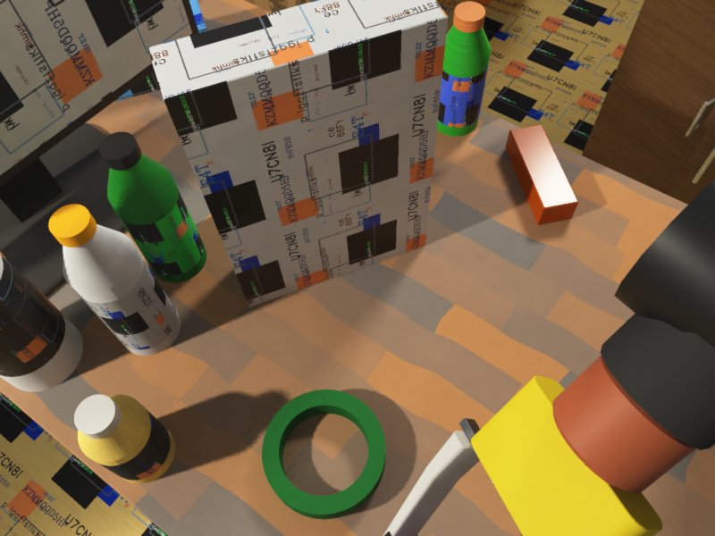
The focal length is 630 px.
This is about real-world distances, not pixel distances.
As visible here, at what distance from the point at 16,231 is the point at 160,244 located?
0.669ft

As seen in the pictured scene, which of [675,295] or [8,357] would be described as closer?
[675,295]

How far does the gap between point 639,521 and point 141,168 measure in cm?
43.7

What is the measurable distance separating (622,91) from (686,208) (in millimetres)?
1478

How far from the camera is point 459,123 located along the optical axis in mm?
717

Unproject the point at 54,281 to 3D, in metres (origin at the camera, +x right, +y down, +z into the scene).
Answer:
(-0.308, 0.014, 0.645)

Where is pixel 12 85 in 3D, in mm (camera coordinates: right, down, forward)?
(-314, -167, 578)

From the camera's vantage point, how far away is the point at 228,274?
0.653 metres

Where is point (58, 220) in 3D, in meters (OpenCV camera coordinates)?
(-0.220, -0.035, 0.465)

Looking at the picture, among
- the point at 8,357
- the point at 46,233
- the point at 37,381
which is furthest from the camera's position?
the point at 46,233

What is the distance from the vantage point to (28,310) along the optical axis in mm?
522

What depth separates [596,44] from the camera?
2096mm

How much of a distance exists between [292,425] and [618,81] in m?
1.386

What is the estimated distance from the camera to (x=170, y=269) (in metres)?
0.627

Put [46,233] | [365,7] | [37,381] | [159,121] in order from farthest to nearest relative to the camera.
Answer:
[159,121], [46,233], [37,381], [365,7]

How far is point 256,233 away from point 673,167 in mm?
1383

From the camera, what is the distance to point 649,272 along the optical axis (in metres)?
0.284

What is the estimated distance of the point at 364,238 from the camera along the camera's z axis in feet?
1.983

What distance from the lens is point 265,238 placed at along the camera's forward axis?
0.547 meters

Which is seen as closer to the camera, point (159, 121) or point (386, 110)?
point (386, 110)

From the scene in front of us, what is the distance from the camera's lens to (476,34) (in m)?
0.629

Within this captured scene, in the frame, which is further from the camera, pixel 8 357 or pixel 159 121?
pixel 159 121

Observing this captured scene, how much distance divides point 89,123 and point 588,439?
68.4 centimetres
